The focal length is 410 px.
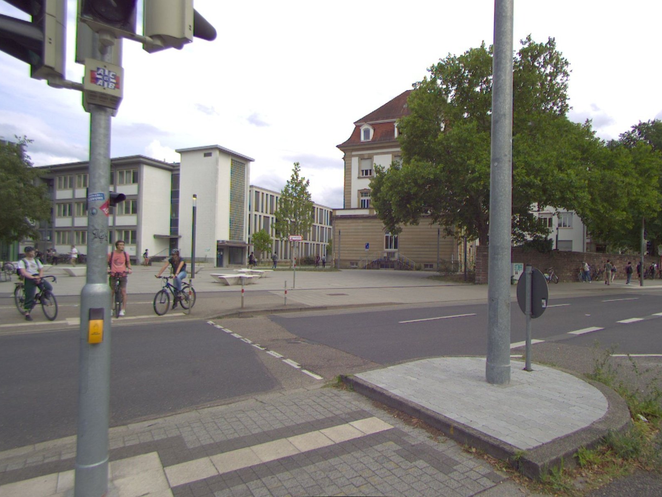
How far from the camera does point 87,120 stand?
2.44 metres

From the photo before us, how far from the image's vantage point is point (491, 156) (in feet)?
14.3

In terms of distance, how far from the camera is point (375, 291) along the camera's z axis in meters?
16.7

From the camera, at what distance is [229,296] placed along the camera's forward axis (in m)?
13.5

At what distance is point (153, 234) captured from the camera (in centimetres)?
4683

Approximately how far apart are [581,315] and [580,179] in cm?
1339

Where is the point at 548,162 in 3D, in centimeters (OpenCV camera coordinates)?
(1259, -477, 2302)

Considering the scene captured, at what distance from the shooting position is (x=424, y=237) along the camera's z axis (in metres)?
44.1

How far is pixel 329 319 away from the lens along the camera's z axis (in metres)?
9.89

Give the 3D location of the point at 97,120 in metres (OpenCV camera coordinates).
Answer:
(-1.36, -0.72, 2.44)

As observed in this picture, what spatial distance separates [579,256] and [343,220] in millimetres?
25152

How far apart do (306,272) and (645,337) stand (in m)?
19.3

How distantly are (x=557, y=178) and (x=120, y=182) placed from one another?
43.2 meters

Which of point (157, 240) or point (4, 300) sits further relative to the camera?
point (157, 240)

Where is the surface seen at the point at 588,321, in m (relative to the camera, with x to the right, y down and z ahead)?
(6.24, 1.70, 9.58)

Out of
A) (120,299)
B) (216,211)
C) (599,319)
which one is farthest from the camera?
(216,211)

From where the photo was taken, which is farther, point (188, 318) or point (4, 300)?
point (4, 300)

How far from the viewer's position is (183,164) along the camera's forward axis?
47.5 metres

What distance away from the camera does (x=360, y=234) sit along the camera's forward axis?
47306 millimetres

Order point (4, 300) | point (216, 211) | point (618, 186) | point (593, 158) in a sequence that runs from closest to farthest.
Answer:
point (4, 300), point (618, 186), point (593, 158), point (216, 211)

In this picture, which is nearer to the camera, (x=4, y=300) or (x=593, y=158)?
(x=4, y=300)

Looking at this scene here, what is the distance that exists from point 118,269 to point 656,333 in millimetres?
12527

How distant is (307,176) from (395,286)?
66.6 ft
